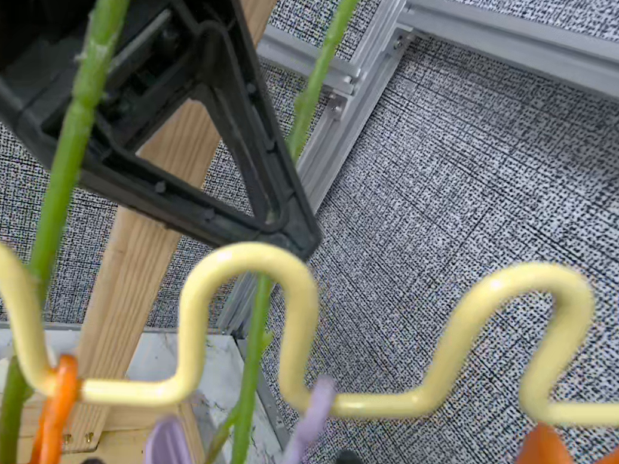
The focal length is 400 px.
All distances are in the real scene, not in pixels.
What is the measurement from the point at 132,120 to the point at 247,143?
31 mm

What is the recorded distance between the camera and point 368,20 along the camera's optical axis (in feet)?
1.64

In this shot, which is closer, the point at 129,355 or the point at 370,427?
the point at 129,355

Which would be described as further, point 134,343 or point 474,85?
point 474,85

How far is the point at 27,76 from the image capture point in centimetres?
8.1

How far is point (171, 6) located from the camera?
0.09 meters

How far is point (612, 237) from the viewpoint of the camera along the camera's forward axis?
359mm

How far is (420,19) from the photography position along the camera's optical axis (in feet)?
1.53

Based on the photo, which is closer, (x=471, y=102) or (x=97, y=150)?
(x=97, y=150)

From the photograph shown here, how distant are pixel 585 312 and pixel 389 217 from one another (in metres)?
0.41

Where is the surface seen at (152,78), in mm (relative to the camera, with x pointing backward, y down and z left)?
(-95, -36, 39)

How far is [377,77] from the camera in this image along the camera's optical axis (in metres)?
0.51

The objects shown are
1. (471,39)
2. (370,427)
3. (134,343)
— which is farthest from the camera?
(370,427)

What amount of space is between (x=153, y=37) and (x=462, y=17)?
1.364ft

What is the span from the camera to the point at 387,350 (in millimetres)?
472

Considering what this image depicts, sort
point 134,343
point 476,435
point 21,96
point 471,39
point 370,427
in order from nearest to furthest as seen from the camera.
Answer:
point 21,96, point 134,343, point 476,435, point 471,39, point 370,427

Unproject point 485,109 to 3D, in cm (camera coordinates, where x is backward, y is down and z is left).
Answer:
(-44.3, -10.8, -16.1)

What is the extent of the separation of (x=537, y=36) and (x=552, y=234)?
0.15m

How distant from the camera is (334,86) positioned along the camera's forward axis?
0.50 meters

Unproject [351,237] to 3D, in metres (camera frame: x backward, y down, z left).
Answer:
(-0.532, 0.008, -0.045)

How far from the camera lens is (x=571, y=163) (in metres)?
0.39

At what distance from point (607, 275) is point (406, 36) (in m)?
0.29

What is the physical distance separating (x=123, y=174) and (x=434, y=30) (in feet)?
1.42
